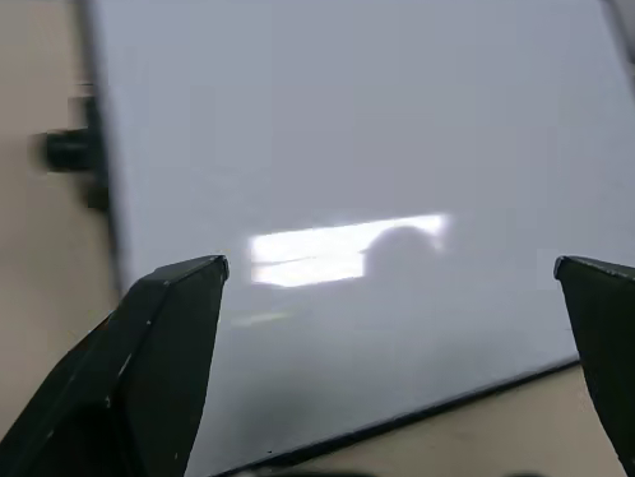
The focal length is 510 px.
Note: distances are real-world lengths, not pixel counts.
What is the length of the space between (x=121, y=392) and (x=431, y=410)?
0.14 m

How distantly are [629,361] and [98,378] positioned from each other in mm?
77

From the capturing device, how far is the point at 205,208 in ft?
0.57

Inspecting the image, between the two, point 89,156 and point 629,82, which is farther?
point 629,82

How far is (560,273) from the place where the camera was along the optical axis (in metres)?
0.10

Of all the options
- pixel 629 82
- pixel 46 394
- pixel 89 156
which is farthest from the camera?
pixel 629 82

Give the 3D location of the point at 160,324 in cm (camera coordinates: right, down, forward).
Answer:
(-2.2, 1.2, 7.2)

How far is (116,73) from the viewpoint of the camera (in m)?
0.18

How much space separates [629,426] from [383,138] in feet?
0.48

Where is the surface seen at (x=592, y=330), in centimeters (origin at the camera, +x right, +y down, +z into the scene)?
(5.0, 1.7, 8.8)

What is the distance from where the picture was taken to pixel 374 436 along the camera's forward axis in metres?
0.17

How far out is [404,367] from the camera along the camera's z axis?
0.18 metres

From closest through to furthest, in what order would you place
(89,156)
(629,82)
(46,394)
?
(46,394)
(89,156)
(629,82)

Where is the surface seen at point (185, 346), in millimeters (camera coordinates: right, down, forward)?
(-21, 17, 82)

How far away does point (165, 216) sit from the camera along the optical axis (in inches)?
6.69

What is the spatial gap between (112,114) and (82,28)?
35 mm

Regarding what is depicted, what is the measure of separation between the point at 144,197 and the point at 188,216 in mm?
15

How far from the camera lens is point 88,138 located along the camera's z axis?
171 mm

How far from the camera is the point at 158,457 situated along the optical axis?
71 mm

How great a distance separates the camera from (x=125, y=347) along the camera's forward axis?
0.07 m

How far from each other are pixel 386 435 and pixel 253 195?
0.314ft
